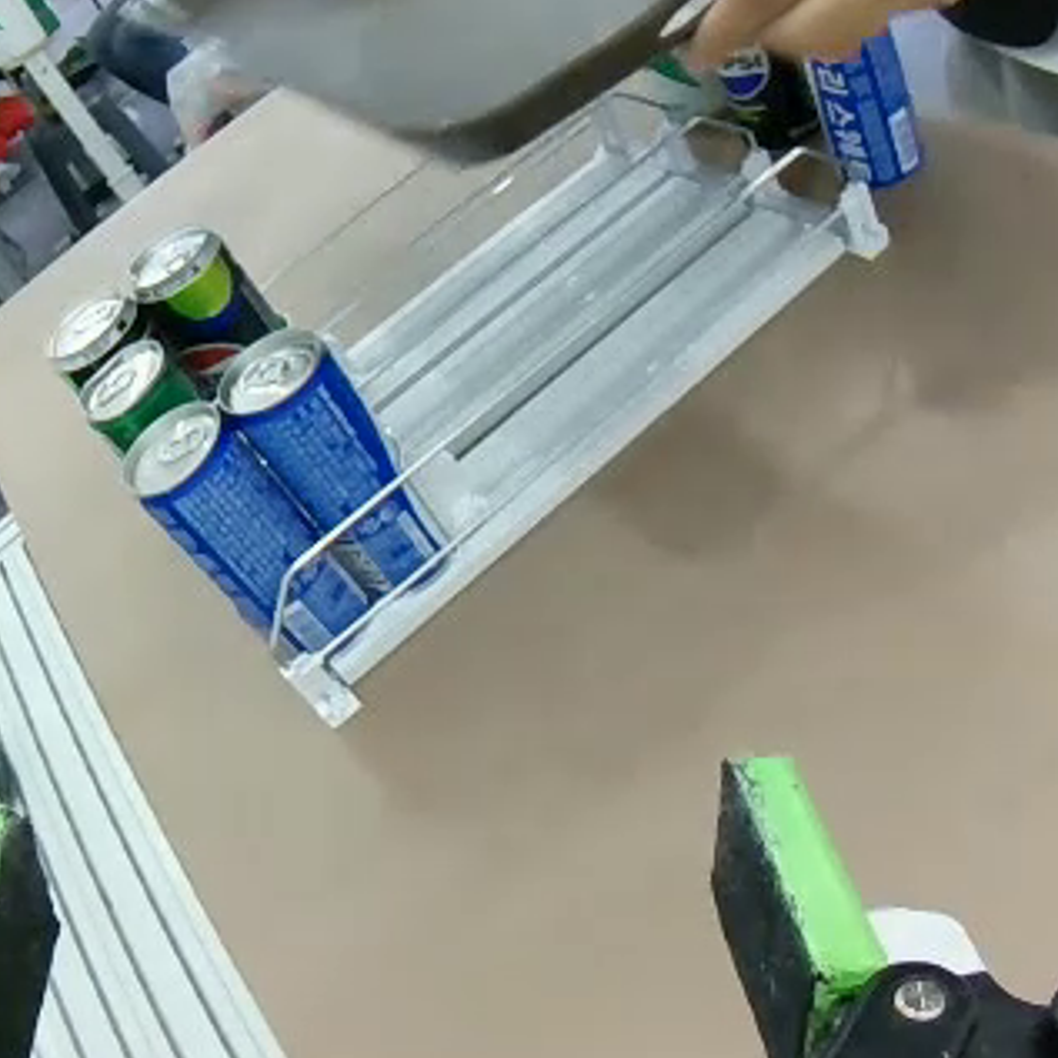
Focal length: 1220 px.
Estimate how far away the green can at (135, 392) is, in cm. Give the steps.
Actual size ≈ 4.8 cm
Opposite edges: (91, 424), (175, 364)
Size in pixels = √((175 − 91)² + (424 − 364)²) = 103 px
Depth = focal length × actual size ÷ size in pixels = 1220 × 4.8 ÷ 103 = 56.9 cm
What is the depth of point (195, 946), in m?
0.694
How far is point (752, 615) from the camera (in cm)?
49.1
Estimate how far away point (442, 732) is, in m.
0.525
